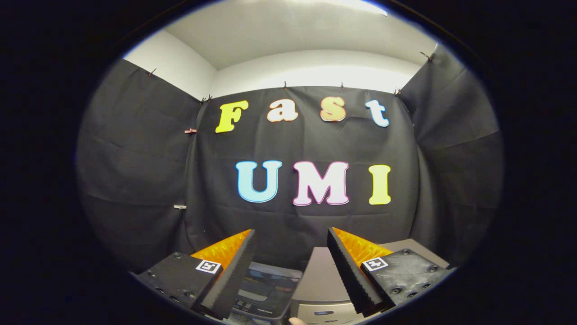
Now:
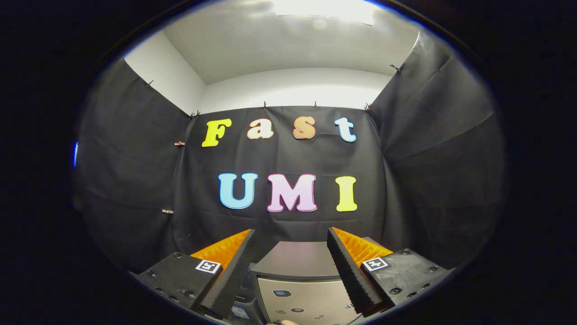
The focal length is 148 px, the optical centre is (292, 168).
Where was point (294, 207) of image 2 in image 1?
[323, 200]
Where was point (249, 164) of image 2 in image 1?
[271, 151]
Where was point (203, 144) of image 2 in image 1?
[216, 130]
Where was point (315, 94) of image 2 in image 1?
[341, 75]
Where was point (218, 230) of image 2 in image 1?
[236, 227]
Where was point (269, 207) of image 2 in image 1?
[295, 200]
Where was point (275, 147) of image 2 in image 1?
[301, 131]
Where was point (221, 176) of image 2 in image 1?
[238, 165]
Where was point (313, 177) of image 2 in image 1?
[345, 165]
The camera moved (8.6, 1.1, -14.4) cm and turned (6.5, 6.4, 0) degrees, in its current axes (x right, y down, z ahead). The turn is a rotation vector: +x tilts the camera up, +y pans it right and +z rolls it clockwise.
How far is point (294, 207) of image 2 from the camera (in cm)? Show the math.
In image 1: (323, 200)
Lens distortion: too large to triangulate
Depth ≈ 101.7 cm
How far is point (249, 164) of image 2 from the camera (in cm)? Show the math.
In image 1: (271, 151)
Lens distortion: small
Corrected for the turn = (271, 151) rotated by (-6.5, -6.4, 0) degrees = (254, 168)
Shift in x = 254 − 249 = 5 px, too small to triangulate
Depth ≈ 113.2 cm
